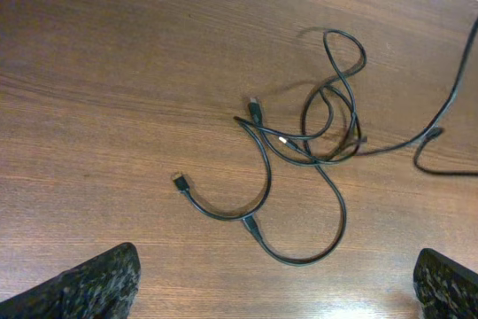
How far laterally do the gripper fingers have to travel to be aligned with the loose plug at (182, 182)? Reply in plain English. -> Lining my fingers up with the loose plug at (182, 182) takes a sideways move of 14 cm to the left.
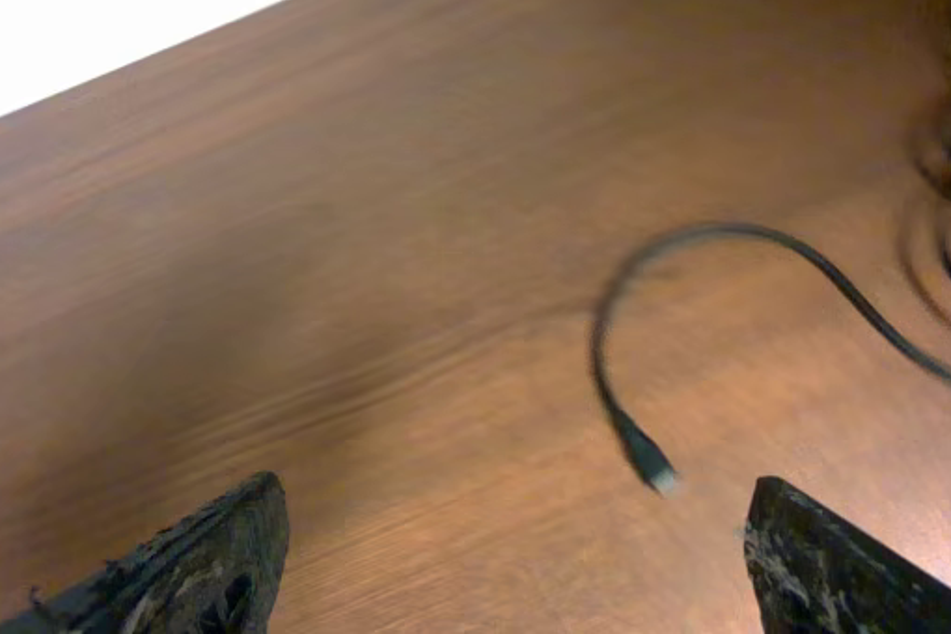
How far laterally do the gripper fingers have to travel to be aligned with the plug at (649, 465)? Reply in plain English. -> Lining my fingers up with the plug at (649, 465) takes a sideways move of 7 cm to the right.
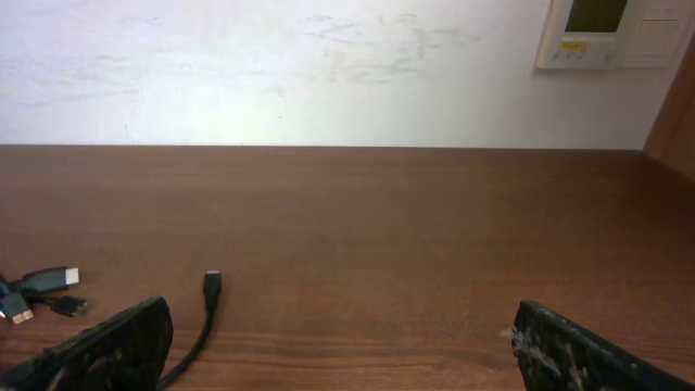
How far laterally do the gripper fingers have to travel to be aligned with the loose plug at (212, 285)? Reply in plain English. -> Lining my fingers up with the loose plug at (212, 285) takes a sideways move of 12 cm to the left.
